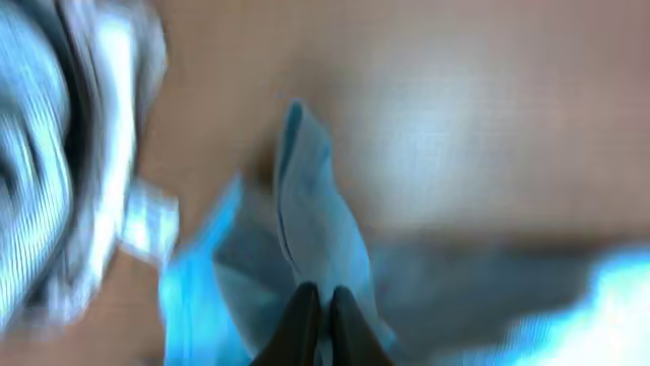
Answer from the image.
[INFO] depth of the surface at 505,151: 0.206 m
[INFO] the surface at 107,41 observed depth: 0.181 m
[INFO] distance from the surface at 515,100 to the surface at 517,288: 0.122 m
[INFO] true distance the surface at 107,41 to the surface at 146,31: 0.030 m
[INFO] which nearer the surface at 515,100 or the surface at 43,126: the surface at 43,126
